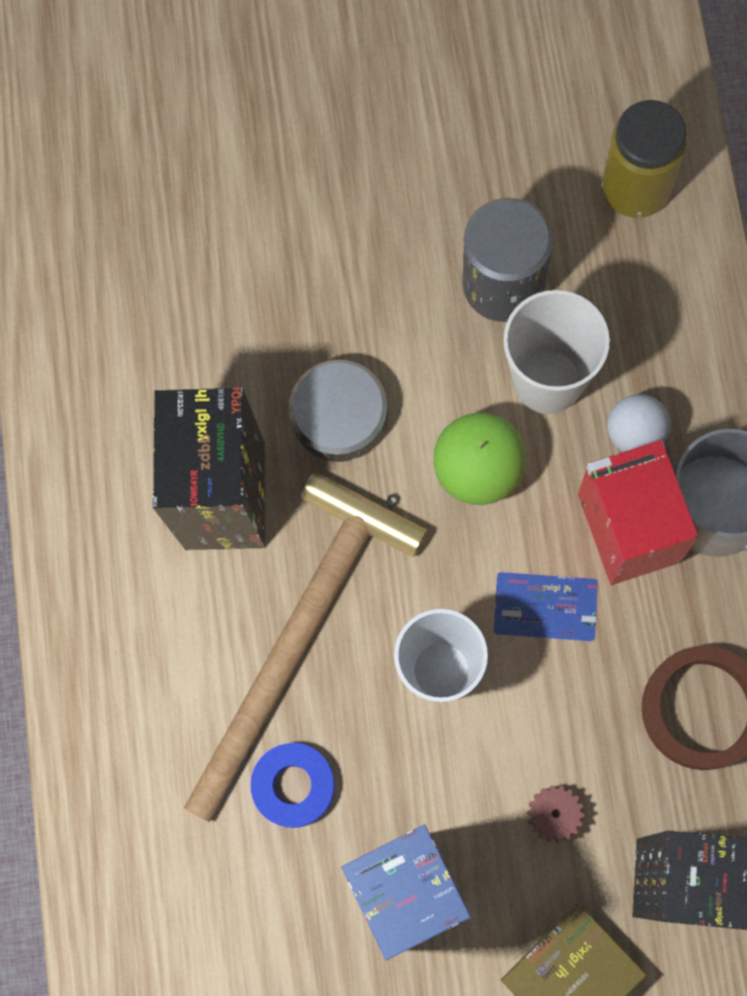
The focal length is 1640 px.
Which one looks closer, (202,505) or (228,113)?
(202,505)

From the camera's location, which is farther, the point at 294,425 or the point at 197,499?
the point at 294,425

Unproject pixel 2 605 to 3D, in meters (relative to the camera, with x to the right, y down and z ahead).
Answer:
(-0.472, 0.137, 2.083)

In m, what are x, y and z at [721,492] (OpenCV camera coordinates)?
(0.299, -0.005, 1.409)

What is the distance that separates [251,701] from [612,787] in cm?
30.8

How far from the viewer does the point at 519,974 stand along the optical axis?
1.302 metres

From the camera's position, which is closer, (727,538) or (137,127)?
(727,538)

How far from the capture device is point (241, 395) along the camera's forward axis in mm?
1281

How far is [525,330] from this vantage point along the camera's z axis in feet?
4.556

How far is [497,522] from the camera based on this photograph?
1416 millimetres

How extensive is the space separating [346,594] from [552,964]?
1.141 ft

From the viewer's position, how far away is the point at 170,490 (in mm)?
1265

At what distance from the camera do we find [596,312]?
1.338 meters

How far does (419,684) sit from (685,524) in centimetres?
26.3

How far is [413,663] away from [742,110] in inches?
45.10

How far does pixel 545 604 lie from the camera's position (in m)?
1.397

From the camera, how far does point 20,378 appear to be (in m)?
1.465
